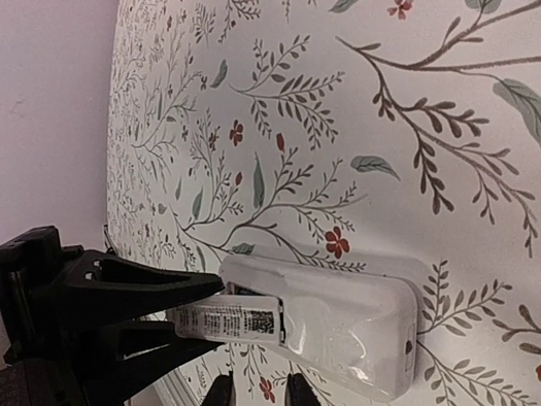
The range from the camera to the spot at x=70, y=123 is 666 millimeters.
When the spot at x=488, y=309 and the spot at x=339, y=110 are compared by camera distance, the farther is the spot at x=339, y=110.
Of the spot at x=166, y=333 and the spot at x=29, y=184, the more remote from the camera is the spot at x=29, y=184.
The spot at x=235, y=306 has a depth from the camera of 159 millimeters.
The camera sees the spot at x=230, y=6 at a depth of 220 millimeters.
